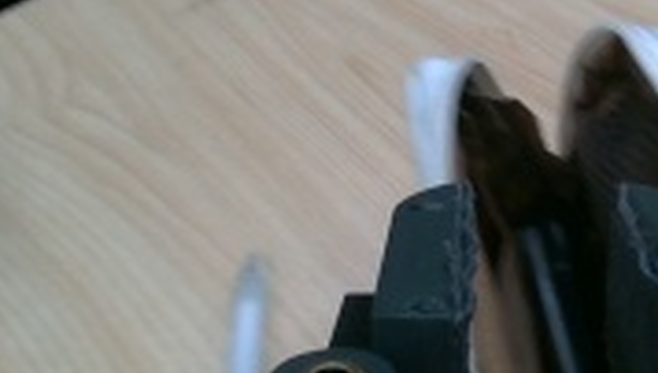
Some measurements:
Prompt: Tell me the distance from the camera to the surface at 234,9. In metres, please. Reply in plain English.
Response: The surface at 234,9 sits about 0.410 metres away.

Prompt: in the picture how much farther away the surface at 330,68 is than the surface at 279,219
In metres, please. Reply in plain English.
Response: By about 0.053 metres.

Prompt: Distance, the surface at 279,219 to the surface at 578,20 in metres? Reply in plain English.
Response: Close to 0.165 metres.

Prompt: From the camera, how far is the surface at 197,323 in metres? Reply in plain English.
Response: The depth is 0.289 metres.

Prompt: Give an estimate of the distance between the surface at 197,323 and the surface at 234,9. In metres, please. Reply in plain English.
Response: Close to 0.181 metres.

Prompt: What's the extra depth of the surface at 578,20 beyond the surface at 20,341 in metres? Reply in plain English.
Response: Looks like 0.054 metres.

Prompt: What's the spatial distance between the surface at 404,35 and the surface at 330,68 in metres? Reply in plain English.
Response: It's about 0.038 metres.

Prompt: Check: the surface at 404,35 nearer than 0.6 metres to camera?
Response: yes

